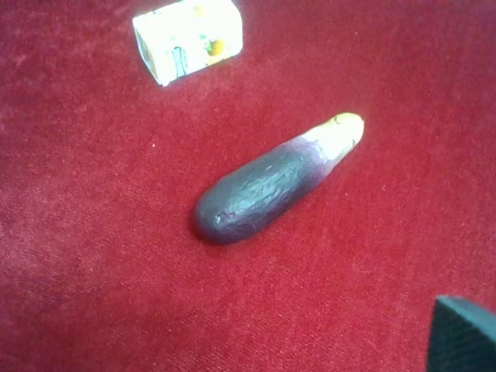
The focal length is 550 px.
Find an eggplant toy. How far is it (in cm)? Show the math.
Position in the image: (269, 181)
Endpoints: (267, 152), (295, 201)
Size in pixels = sqrt((295 - 267)^2 + (201 - 152)^2) = 56 px
Physical size: about 3.9 cm
Distance = focal length * physical size / size in pixels = 550 * 3.9 / 56 = 38.3 cm
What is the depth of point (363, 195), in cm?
40.6
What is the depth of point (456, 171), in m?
0.417
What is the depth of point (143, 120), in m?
0.441
